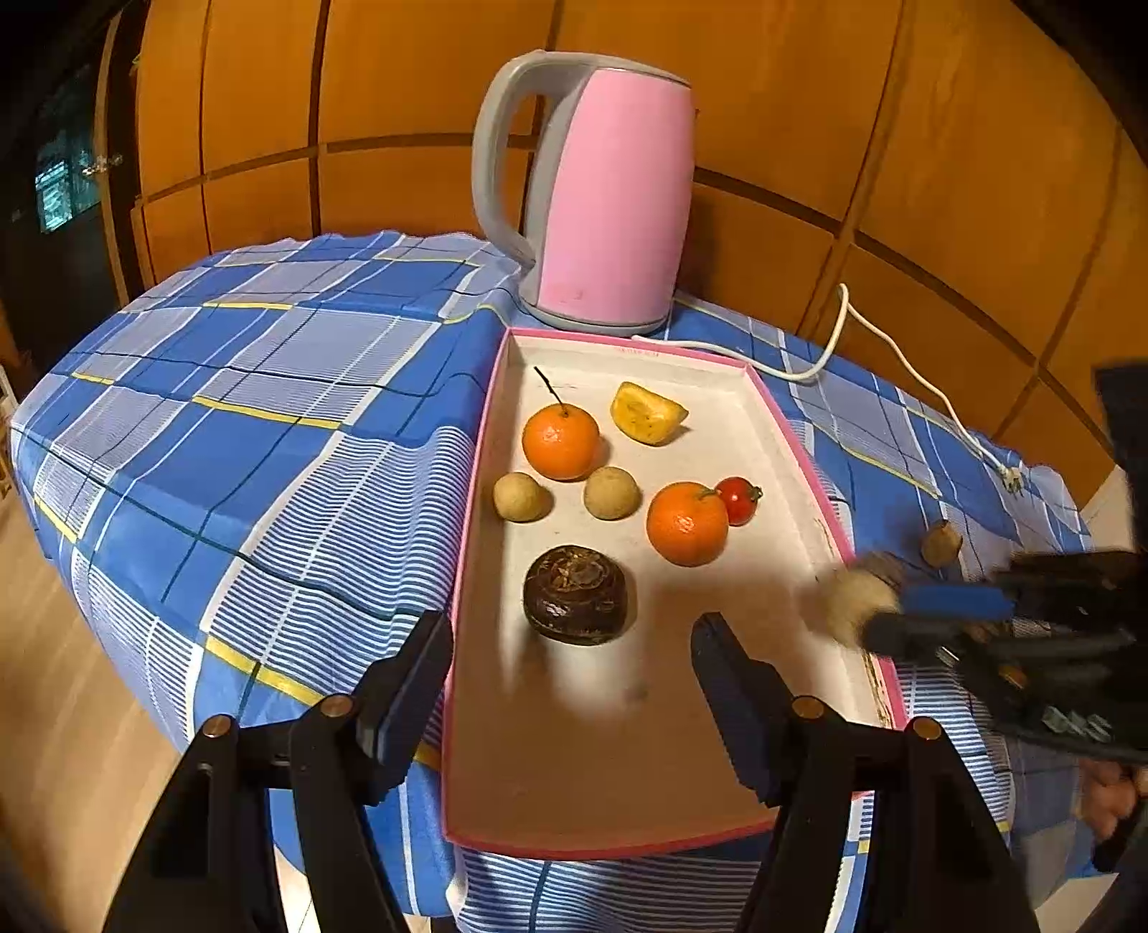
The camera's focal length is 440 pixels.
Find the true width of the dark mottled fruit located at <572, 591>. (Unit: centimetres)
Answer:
4.1
